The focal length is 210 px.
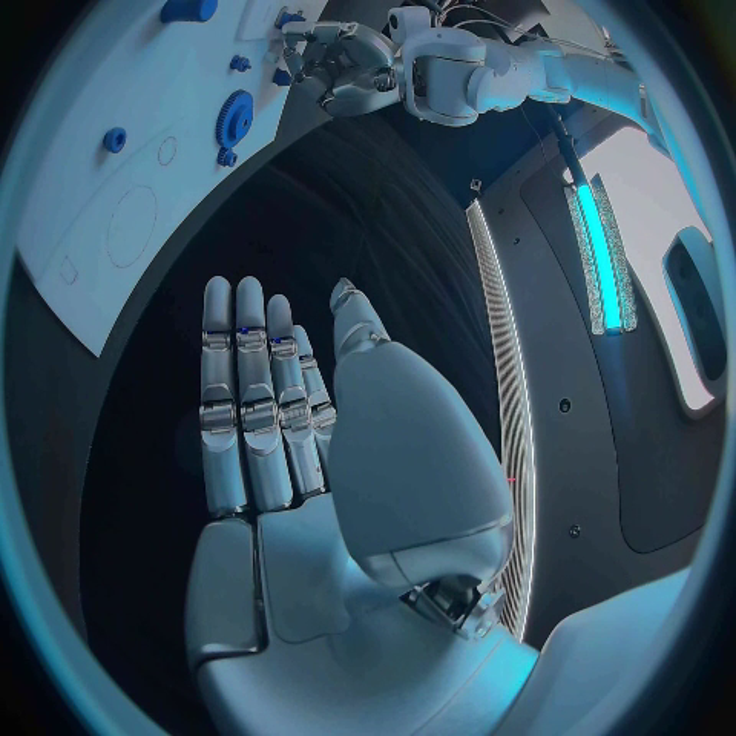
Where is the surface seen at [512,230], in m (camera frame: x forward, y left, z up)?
(1.623, -1.554, 1.138)

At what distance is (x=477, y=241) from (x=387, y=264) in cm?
184.3

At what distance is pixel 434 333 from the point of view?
39.22 inches

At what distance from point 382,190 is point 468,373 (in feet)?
3.350

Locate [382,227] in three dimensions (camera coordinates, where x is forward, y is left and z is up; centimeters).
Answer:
(96.3, -10.5, 57.5)

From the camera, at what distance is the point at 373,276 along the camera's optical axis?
32.22 inches

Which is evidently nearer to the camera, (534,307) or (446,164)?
(534,307)

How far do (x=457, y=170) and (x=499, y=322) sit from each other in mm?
1916

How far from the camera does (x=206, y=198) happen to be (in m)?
0.205

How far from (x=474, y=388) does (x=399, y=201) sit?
105.9 centimetres

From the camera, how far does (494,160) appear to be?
1810 mm

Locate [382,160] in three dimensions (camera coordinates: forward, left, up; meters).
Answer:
(1.255, -0.154, 1.254)

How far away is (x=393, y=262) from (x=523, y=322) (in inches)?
47.89

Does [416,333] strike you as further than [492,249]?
No

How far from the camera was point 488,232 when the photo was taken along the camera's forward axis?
1.958 meters

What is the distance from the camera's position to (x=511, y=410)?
1190 mm

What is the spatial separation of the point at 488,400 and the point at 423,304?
27.33 inches

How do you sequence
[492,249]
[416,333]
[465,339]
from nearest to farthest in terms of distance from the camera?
[416,333] → [465,339] → [492,249]

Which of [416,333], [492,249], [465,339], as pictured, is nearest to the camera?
[416,333]

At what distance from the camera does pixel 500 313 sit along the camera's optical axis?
59.37 inches

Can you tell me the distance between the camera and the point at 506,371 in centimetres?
130.6

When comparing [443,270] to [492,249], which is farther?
[492,249]

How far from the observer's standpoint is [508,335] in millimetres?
1409
